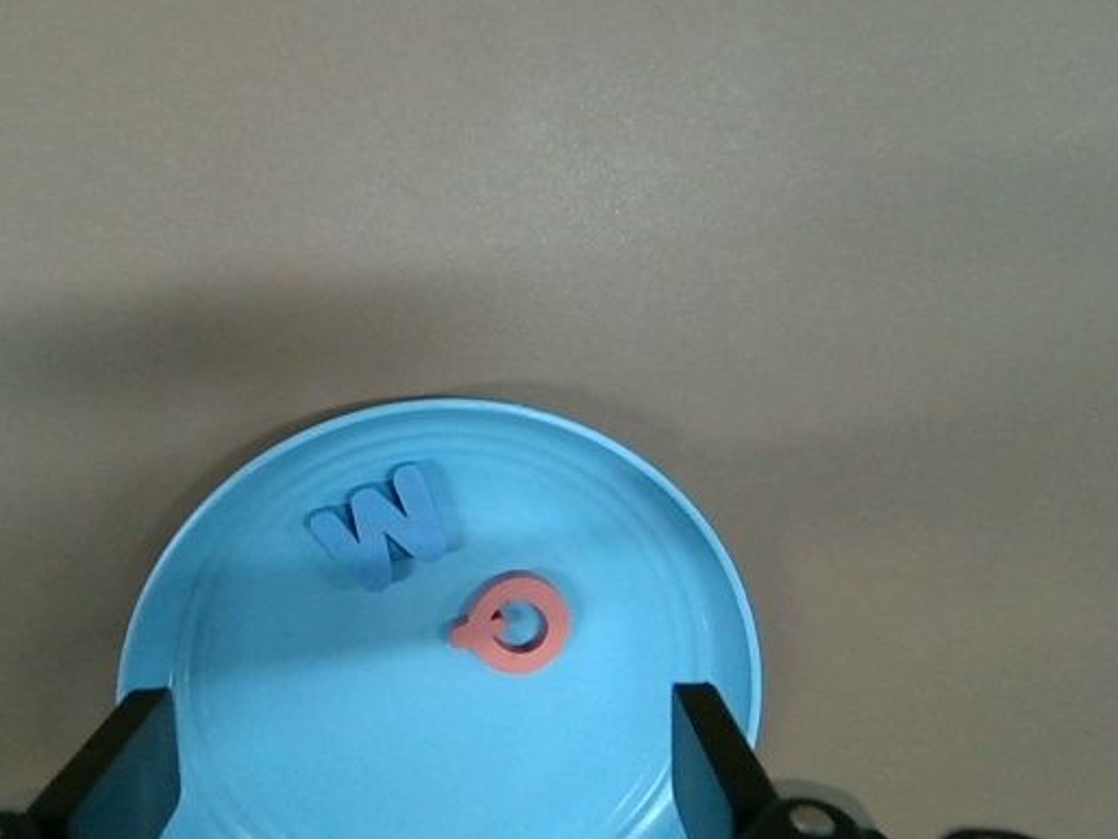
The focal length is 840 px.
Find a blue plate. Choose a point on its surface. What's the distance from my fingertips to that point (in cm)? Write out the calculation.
Where the fingertips would meet: at (425, 696), depth: about 16.4 cm
Blue plate: at (368, 766), depth: about 27.8 cm
Ahead = object depth - fingertip depth = 27.8 - 16.4 = 11.4 cm
Right of the fingertips: about -2.6 cm
Down from the fingertips: about 6.5 cm
Distance = sqrt(ahead^2 + right^2 + down^2) = sqrt(11.4^2 + (-2.6)^2 + 6.5^2) = 13.4 cm
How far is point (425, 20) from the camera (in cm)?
25.0
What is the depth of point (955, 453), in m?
0.283
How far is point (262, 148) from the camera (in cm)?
25.1
